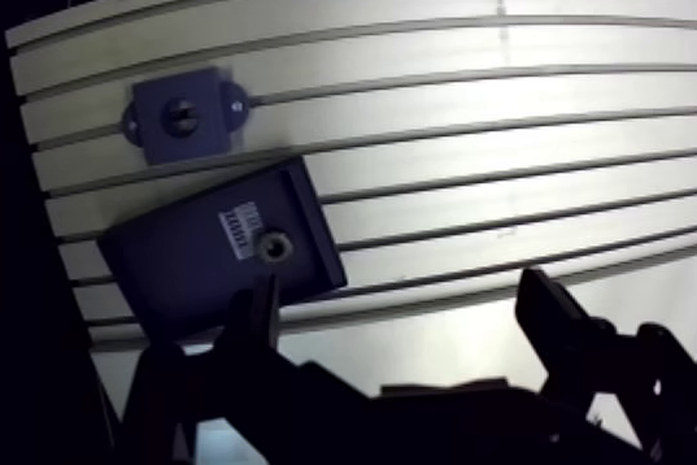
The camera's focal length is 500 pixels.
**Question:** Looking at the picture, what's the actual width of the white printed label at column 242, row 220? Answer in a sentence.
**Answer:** In reality, the white printed label at column 242, row 220 is 3.6 centimeters wide.

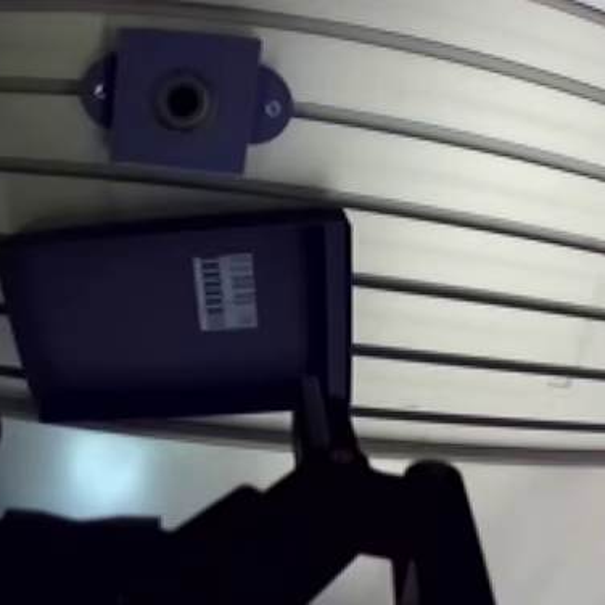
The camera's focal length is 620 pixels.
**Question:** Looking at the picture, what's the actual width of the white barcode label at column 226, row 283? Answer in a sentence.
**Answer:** In reality, the white barcode label at column 226, row 283 is 3.7 centimeters wide.

